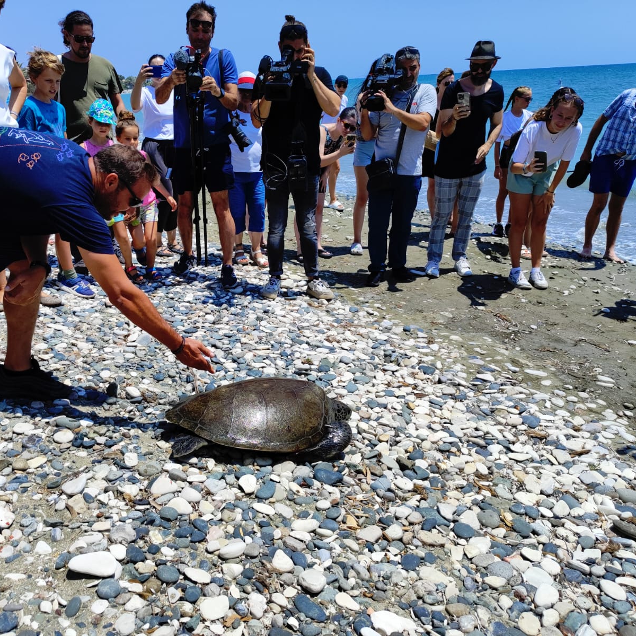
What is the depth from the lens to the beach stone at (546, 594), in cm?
250.2
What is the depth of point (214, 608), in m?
2.37
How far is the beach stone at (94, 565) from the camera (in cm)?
247.3
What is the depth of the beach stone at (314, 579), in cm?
251.4
